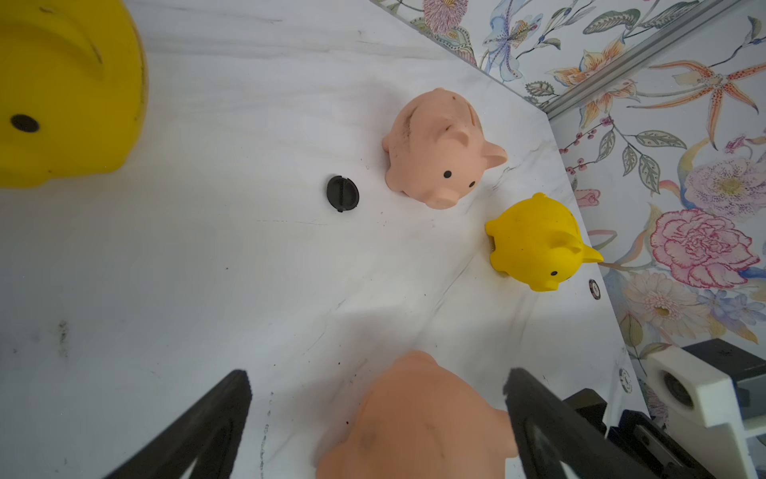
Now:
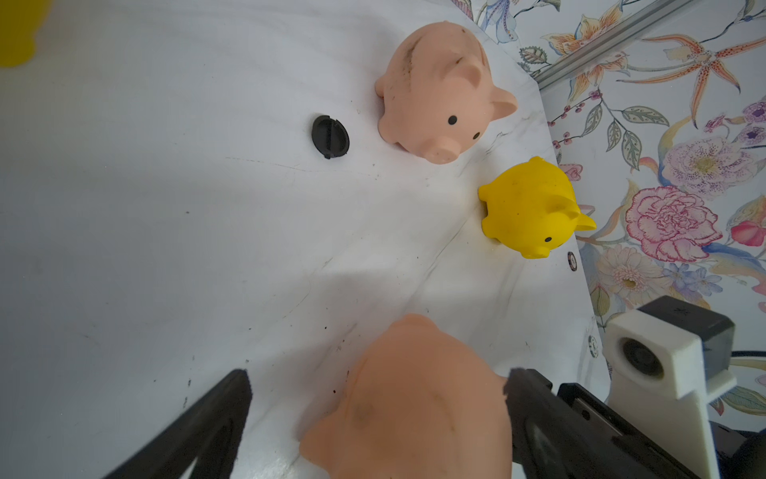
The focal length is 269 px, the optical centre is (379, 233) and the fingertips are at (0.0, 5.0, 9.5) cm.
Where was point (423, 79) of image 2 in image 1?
[419, 142]
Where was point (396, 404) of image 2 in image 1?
[394, 435]
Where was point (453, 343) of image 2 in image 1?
[449, 378]
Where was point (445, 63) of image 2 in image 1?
[437, 129]
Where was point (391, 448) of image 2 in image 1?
[390, 472]
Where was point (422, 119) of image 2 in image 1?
[421, 174]
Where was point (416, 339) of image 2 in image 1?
[415, 376]
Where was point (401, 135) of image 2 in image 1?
[405, 186]
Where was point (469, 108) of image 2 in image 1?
[462, 164]
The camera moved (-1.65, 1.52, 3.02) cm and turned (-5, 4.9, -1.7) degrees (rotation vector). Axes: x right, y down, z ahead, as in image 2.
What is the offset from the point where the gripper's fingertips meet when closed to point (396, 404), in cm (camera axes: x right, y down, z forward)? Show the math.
Match in image 1: (394, 435)
Lens distortion: small
Corrected for the turn = (394, 435) rotated by (5, -4.9, 1.7) degrees = (365, 400)
Shift in x = 365 - 396 = -31 px
Pixels from centre = 365 - 379 = -14 px
Depth = (focal length · move right - pixels from centre · move ahead) / shift = (269 · (-1.65) - (-14) · 3.02) / (-31) = (-443.85 - (-42.28)) / (-31) = -401.57 / (-31) = 13.0 cm
Right of the camera ≈ 0.8 cm
Down from the camera ≈ 7.8 cm
Offset = (right, down, depth) - fingertips = (0.8, 7.8, 13.0) - (0.0, 5.0, 9.5) = (0.8, 2.8, 3.5) cm
Is that point where the fingertips would close? no
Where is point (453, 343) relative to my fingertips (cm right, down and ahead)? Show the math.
Match in image 1: (449, 378)
Lens distortion: small
Corrected for the turn = (449, 378) rotated by (5, -4.9, 1.7) degrees = (419, 348)
Shift in x = 419 - 453 = -34 px
Pixels from centre = 419 - 379 = 40 px
Depth = (focal length · move right - pixels from centre · move ahead) / shift = (269 · (-1.65) - 40 · 3.02) / (-34) = (-443.85 - 120.8) / (-34) = -564.65 / (-34) = 16.6 cm
Right of the camera ≈ 4.5 cm
Down from the camera ≈ 6.4 cm
Offset = (right, down, depth) - fingertips = (4.5, 6.4, 16.6) - (0.0, 5.0, 9.5) = (4.5, 1.4, 7.1) cm
Is that point where the fingertips would close? no
